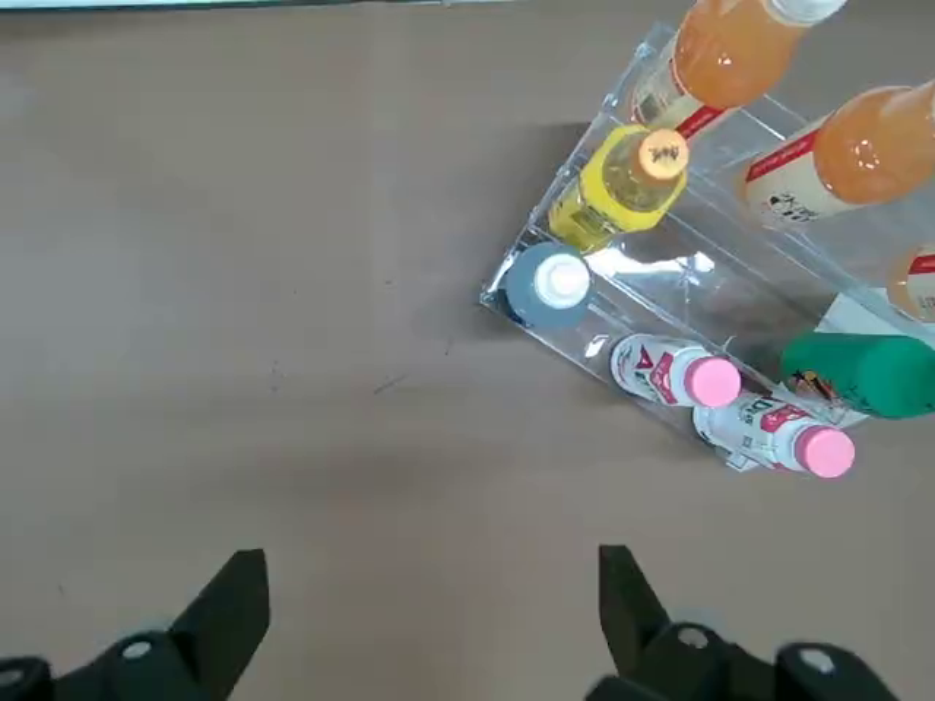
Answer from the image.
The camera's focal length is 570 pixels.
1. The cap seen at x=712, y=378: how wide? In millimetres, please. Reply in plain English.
Edge to edge, the cap seen at x=712, y=378 spans 41 mm.
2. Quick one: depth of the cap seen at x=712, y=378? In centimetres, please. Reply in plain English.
From the lens, the cap seen at x=712, y=378 is about 43.6 cm away.
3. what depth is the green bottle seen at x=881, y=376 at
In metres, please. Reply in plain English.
Looking through the camera, the green bottle seen at x=881, y=376 is about 0.421 m away.
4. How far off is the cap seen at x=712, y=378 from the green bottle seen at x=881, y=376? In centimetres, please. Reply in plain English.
The real-world distance between the green bottle seen at x=881, y=376 and the cap seen at x=712, y=378 is approximately 12.3 cm.
